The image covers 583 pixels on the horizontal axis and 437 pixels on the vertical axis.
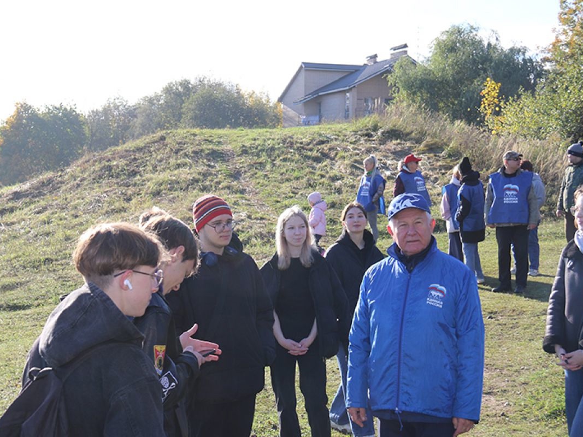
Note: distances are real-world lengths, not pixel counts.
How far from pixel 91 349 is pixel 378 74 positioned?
45.8m

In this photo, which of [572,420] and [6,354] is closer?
[572,420]

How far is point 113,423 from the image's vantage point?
2.02 metres

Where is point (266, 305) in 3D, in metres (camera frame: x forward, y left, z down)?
(4.35, 0.18, 0.64)

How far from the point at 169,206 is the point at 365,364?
54.9 ft

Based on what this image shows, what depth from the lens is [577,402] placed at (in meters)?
3.98

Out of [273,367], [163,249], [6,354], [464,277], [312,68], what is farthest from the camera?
[312,68]

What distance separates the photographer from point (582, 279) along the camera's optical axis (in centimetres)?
388

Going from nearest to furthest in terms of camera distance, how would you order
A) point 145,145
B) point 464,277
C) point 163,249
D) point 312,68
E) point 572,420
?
point 163,249 → point 464,277 → point 572,420 → point 145,145 → point 312,68

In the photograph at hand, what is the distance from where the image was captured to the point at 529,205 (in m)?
9.51

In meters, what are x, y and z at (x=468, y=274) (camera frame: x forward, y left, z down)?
(3.36, -1.01, 0.32)

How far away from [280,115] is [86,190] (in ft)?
126

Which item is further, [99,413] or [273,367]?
[273,367]

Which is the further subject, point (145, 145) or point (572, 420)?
point (145, 145)

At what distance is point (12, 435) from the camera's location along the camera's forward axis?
198 cm

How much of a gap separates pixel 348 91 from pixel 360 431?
44.9 m

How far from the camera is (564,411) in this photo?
545 centimetres

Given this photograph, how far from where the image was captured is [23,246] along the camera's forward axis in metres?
18.3

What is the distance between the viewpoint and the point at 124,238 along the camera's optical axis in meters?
2.23

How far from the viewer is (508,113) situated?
82.1 ft

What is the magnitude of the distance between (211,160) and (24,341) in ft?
52.3

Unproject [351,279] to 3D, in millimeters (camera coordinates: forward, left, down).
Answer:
(5441, -547, 559)

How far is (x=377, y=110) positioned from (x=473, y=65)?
412 inches
